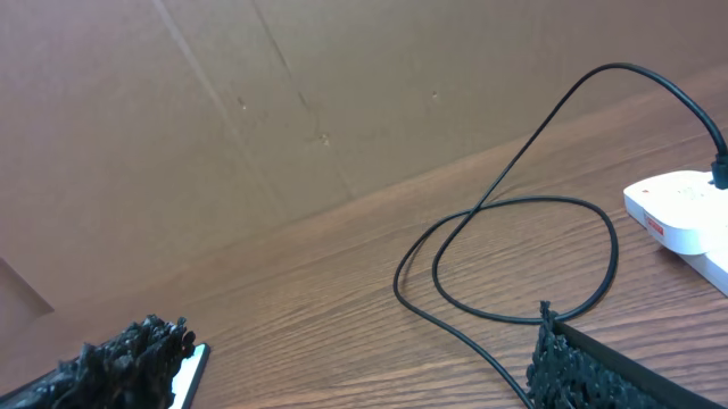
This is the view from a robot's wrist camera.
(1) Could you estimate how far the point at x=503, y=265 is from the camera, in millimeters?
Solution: ~361 millimeters
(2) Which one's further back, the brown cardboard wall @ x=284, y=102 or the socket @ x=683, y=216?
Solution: the brown cardboard wall
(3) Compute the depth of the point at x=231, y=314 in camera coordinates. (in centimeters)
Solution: ~51.2 centimeters
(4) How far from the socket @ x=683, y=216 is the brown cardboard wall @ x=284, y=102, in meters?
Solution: ~0.520 meters
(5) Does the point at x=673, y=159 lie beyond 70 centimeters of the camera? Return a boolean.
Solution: false
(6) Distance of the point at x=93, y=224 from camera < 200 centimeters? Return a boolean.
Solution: true
